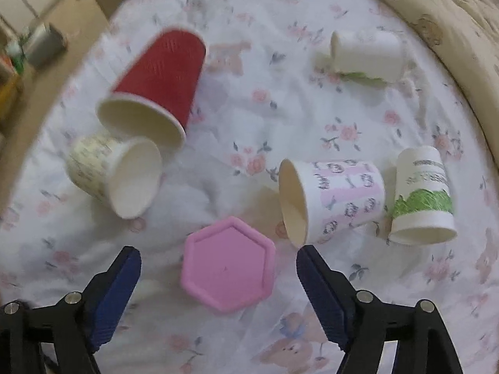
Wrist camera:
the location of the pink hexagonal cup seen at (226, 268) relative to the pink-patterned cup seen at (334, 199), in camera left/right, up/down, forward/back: 7 centimeters to the left, 3 centimeters down and 3 centimeters back
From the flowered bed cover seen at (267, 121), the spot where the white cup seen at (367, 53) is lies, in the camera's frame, 11 centimeters to the right, 8 centimeters up and 4 centimeters back.
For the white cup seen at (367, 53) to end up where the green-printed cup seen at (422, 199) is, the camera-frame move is 1 centimeter to the right, 15 centimeters down and 5 centimeters back.
